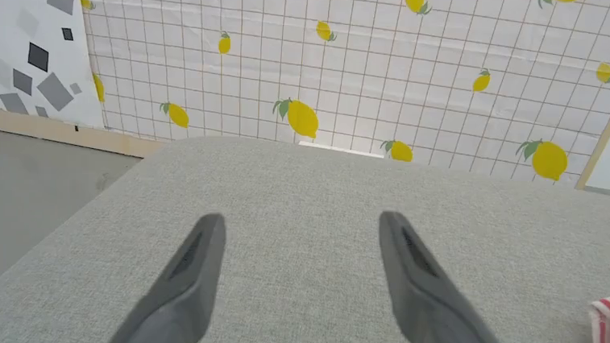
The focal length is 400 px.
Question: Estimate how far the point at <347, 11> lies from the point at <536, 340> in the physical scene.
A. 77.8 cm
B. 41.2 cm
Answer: A

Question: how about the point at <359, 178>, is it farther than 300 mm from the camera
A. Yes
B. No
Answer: A

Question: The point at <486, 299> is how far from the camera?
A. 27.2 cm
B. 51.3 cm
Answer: A

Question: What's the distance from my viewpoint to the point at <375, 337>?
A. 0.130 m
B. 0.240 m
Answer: B

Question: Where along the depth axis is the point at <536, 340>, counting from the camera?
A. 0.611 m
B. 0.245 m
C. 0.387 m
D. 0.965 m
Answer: B

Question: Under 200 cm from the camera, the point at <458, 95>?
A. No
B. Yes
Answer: B

